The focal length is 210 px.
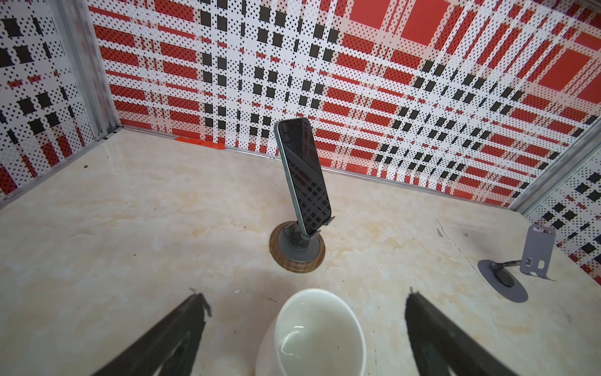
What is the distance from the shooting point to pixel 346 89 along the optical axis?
19.78 inches

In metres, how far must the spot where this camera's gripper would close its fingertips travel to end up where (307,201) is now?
0.194

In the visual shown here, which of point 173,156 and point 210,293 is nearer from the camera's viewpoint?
point 210,293

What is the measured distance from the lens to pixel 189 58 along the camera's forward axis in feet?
1.471

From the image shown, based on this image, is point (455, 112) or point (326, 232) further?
point (455, 112)

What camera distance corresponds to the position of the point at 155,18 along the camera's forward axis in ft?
1.326

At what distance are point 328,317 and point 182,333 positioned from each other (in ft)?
0.544

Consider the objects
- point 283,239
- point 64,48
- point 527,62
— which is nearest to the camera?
point 283,239

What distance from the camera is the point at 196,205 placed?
1.197ft

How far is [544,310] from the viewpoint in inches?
14.94

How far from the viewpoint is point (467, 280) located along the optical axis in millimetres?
387

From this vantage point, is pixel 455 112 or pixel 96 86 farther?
pixel 455 112

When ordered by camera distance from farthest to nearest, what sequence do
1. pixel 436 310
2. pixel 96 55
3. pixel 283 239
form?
pixel 96 55
pixel 283 239
pixel 436 310

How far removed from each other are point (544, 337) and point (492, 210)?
357mm

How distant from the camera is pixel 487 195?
0.679 meters

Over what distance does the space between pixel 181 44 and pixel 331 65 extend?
31.7 centimetres

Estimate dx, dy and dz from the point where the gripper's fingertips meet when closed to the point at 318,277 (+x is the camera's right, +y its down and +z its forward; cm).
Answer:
(2.3, 8.0, 22.4)

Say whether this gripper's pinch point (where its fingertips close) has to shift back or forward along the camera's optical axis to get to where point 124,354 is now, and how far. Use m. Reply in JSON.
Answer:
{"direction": "back", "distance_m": 0.033}

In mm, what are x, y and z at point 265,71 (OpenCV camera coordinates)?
(-85, -239, 473)

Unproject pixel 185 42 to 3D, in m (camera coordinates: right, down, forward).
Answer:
(-0.242, -0.274, 0.430)

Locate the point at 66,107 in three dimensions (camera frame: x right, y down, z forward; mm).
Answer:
(-470, -145, 417)

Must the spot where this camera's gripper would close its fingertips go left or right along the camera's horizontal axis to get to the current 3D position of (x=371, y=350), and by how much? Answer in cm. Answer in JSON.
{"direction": "right", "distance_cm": 8.4}

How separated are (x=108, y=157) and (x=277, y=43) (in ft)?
1.286

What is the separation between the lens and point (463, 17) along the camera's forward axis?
420 millimetres

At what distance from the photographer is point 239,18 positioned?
0.412 m

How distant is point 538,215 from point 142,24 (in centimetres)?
114.0

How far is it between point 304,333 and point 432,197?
517mm
